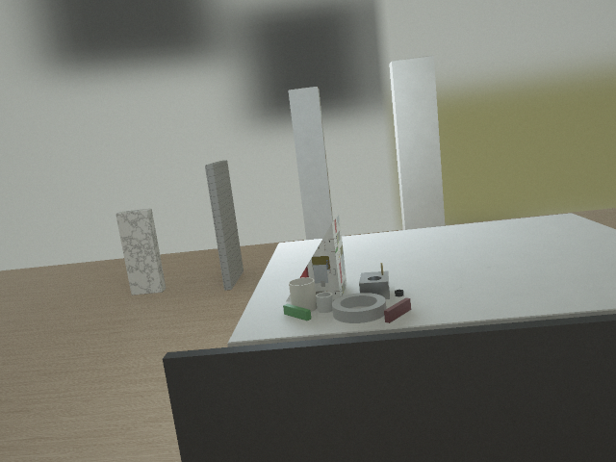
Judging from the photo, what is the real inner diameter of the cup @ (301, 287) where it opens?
Approximately 5.1cm.
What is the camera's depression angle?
Approximately 11 degrees.
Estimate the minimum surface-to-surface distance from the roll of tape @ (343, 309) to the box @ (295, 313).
Approximately 4.5cm.
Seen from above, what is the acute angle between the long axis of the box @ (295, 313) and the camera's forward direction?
Approximately 41 degrees.
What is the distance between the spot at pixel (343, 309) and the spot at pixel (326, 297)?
Approximately 6.4cm.
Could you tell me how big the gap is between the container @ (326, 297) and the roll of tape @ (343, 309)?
Approximately 0.7cm.
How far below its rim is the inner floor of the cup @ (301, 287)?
Approximately 5.7cm.
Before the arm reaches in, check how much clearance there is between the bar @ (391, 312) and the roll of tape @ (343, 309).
Approximately 2.0cm.
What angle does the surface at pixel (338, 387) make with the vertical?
Approximately 0 degrees.
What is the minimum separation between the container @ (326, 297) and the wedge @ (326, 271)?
Approximately 4.4cm.
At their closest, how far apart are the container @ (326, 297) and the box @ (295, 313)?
Approximately 3.5cm.
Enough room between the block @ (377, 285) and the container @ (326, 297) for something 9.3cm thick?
Nope.
